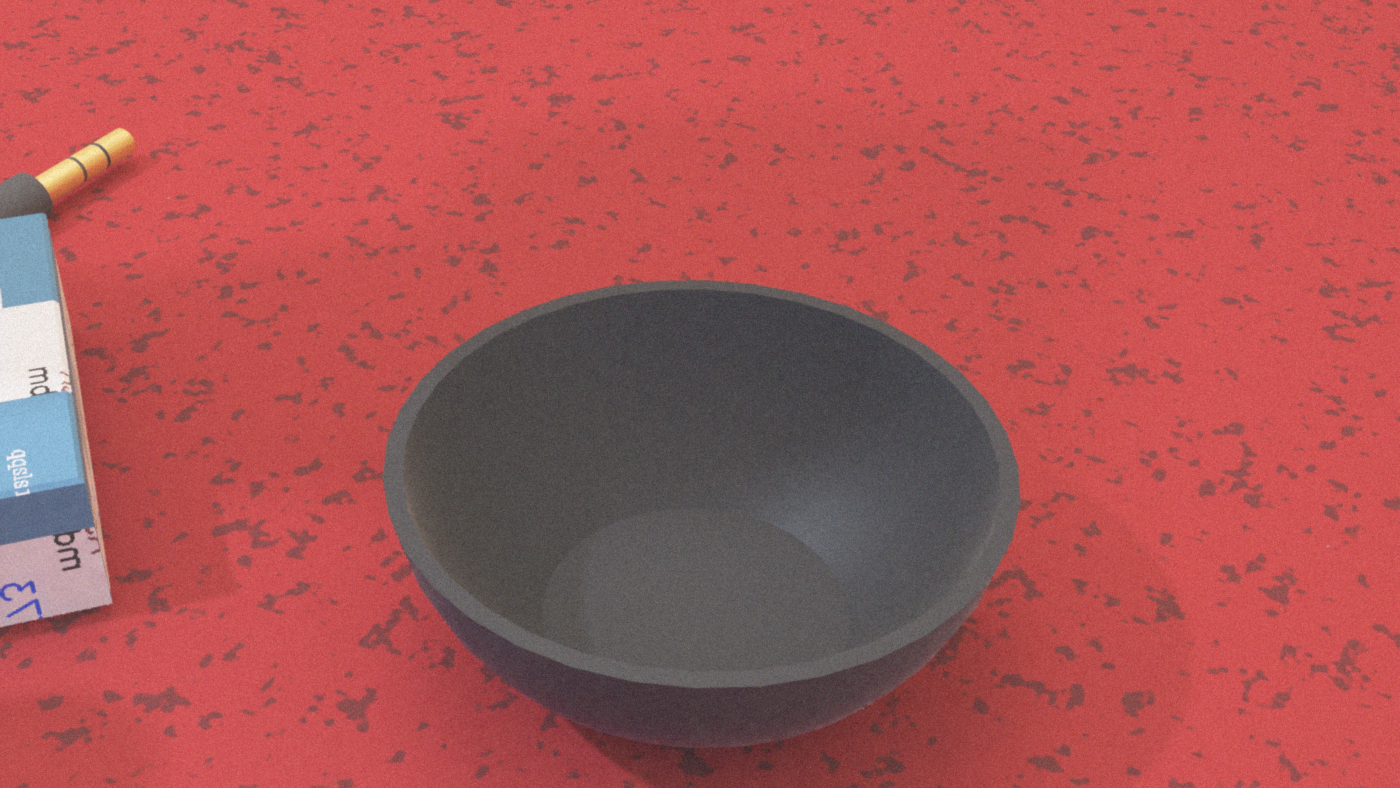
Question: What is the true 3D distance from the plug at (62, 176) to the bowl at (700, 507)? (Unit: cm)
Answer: 17.5 centimeters

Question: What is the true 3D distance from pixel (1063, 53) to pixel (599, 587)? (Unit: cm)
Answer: 24.6 centimeters

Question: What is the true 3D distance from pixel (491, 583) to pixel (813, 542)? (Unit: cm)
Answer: 5.8 centimeters

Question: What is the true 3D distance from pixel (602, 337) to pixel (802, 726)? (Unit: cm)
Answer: 9.0 centimeters

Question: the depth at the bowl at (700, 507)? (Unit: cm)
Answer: 31.6 centimeters

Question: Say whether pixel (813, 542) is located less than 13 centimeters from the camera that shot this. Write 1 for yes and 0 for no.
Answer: 0

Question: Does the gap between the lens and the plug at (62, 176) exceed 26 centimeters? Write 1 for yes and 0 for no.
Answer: 1

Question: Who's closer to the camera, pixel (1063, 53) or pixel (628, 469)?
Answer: pixel (628, 469)

